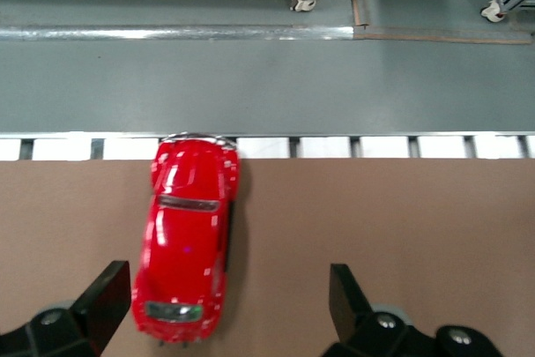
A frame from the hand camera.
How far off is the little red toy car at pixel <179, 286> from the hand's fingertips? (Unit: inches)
1.0 inches
